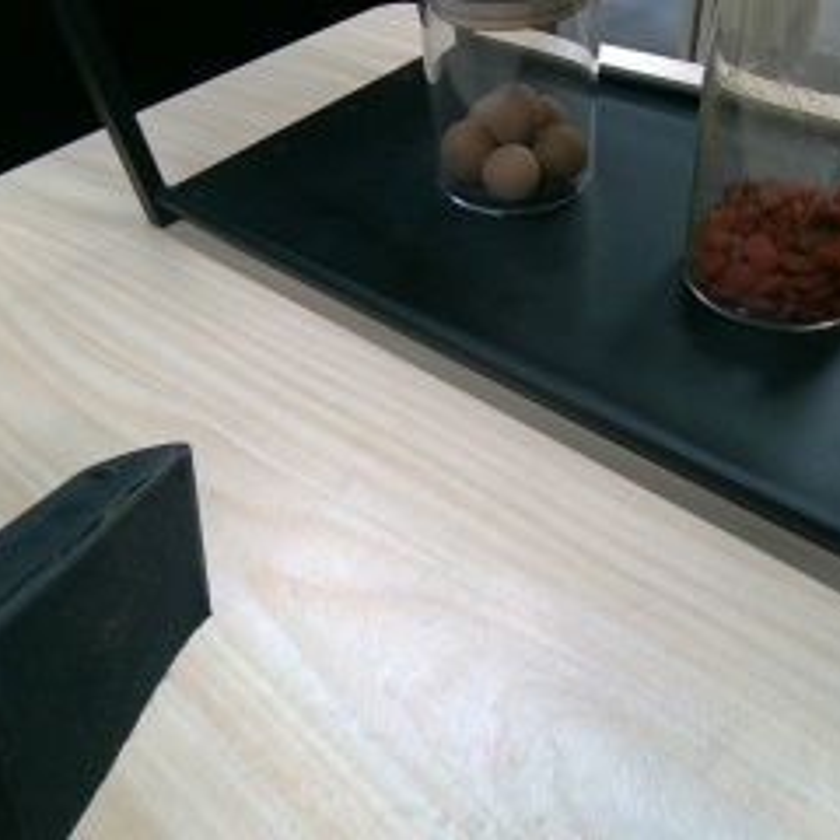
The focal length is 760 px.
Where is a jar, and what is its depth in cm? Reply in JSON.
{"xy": [512, 47], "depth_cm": 25.2}
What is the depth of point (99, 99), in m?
0.287
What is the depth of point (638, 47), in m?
1.975
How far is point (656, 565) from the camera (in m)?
0.196
